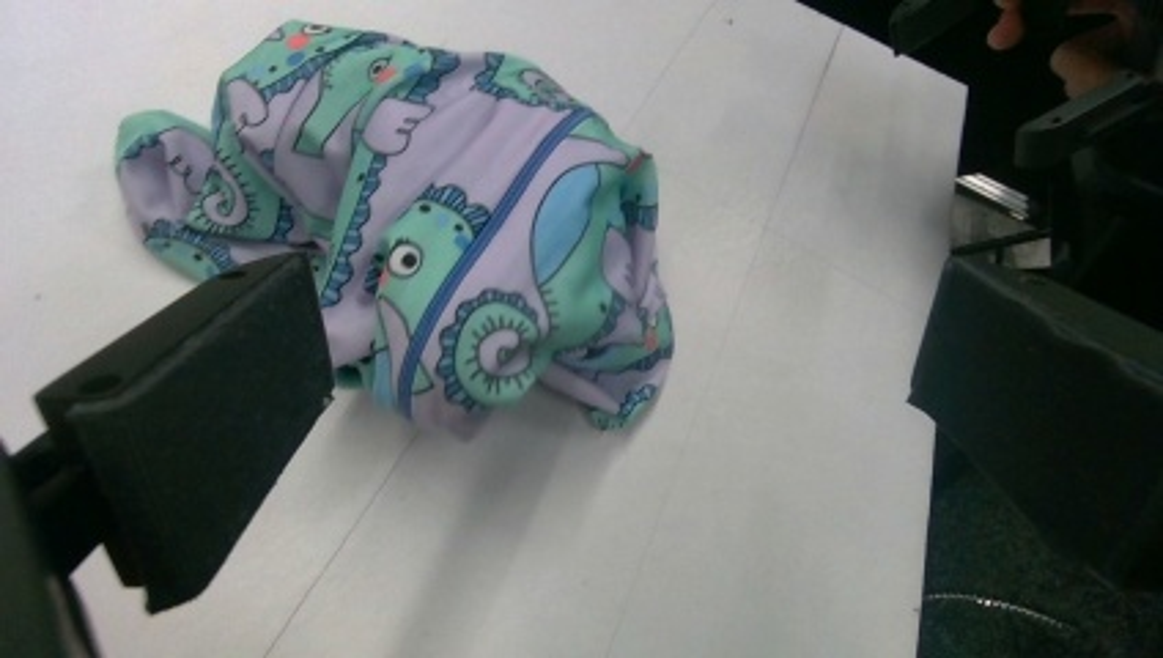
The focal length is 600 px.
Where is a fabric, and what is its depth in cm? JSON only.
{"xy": [399, 157], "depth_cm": 17.1}
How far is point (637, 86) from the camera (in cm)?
35.2
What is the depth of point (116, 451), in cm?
5.4
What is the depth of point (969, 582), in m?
0.232
